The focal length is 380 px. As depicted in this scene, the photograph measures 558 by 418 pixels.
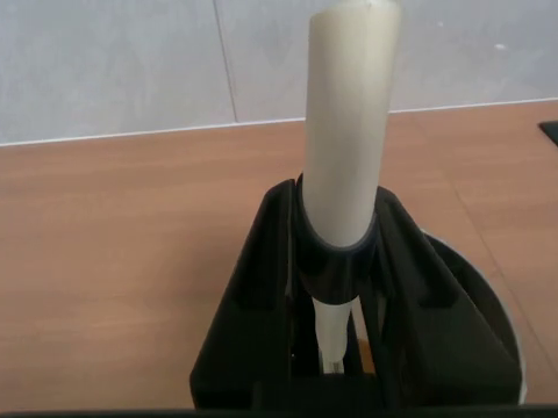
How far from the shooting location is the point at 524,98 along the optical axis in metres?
0.67

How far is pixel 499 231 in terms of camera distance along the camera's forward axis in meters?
0.45

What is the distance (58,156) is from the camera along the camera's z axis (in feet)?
1.97

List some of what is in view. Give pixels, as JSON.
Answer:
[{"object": "cream-handled utensil", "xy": [351, 116]}]

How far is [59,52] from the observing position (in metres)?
0.56

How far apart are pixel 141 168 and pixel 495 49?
59.6cm

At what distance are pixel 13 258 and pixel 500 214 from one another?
23.37 inches

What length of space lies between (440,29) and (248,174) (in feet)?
1.24

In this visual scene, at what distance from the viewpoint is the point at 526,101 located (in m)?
0.67

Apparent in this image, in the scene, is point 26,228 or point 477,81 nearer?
point 26,228

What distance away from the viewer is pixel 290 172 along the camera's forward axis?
0.54 m

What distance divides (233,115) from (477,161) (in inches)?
15.49

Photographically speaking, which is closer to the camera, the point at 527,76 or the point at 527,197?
the point at 527,197

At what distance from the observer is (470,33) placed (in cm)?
58.4

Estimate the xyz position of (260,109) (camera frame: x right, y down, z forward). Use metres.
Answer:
(-0.028, -0.164, 0.632)

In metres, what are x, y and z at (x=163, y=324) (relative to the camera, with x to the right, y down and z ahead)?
(-0.113, 0.114, 0.380)

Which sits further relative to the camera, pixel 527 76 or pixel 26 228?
pixel 527 76

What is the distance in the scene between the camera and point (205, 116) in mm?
640
